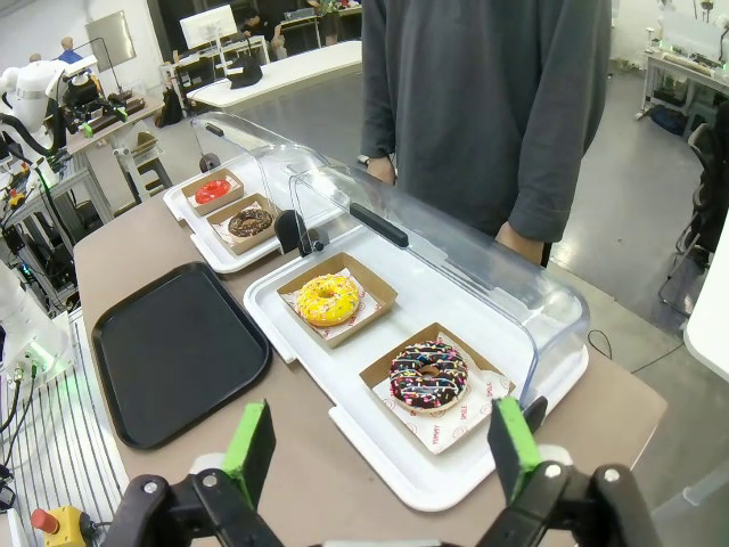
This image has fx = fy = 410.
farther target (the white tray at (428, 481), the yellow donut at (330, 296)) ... The yellow donut.
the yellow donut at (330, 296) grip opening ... 9 cm.
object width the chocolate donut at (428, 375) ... 9 cm.
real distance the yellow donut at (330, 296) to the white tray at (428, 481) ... 30 cm.
